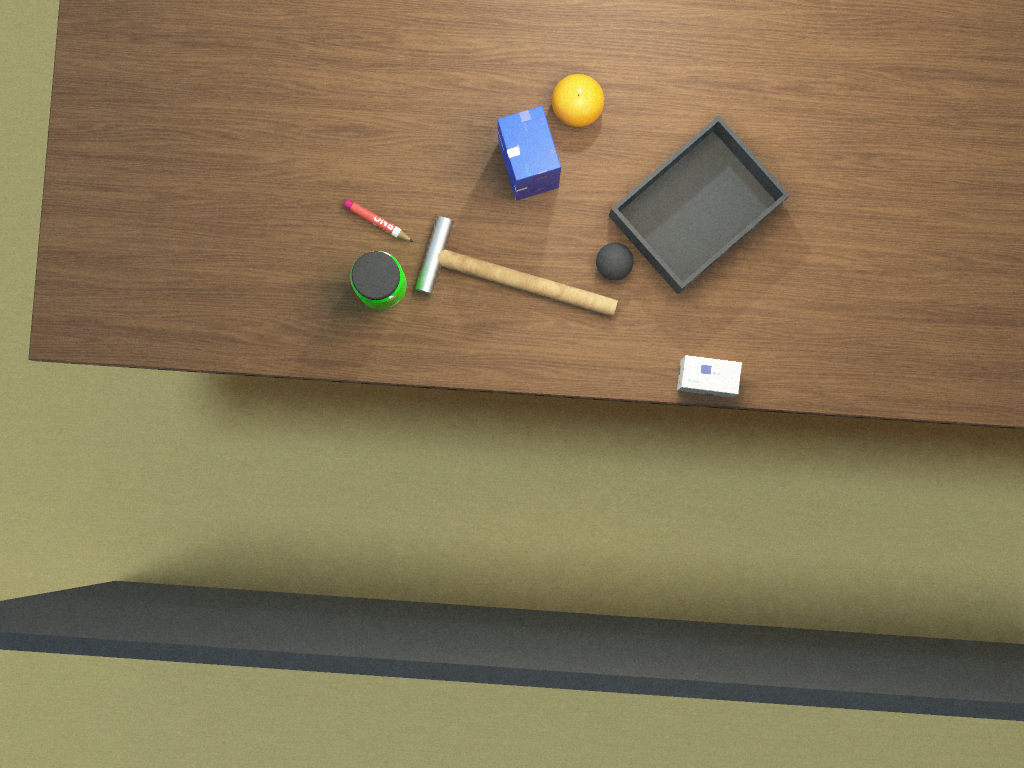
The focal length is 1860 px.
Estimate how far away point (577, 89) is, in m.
2.640
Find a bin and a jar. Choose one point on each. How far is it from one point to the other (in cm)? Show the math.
Bin: at (698, 204), depth ≈ 269.5 cm
Jar: at (378, 280), depth ≈ 257.5 cm
Offset across the image ≈ 47.0 cm
Depth offset = 269.5 − 257.5 = 12.0 cm
Total distance = √(offset across the image² + depth offset²) = √(47.0² + 12.0²) = 48.5 cm
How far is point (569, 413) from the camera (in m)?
3.447
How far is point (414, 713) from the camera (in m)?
3.410
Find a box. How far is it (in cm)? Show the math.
Position in the image: (709, 376)
Edges: (679, 372), (739, 380)
Apparent size = √((739 − 679)² + (380 − 372)²) = 61 px
Actual size ≈ 8.5 cm
Depth = focal length × actual size ÷ apparent size = 1860 × 8.5 ÷ 61 = 259.2 cm
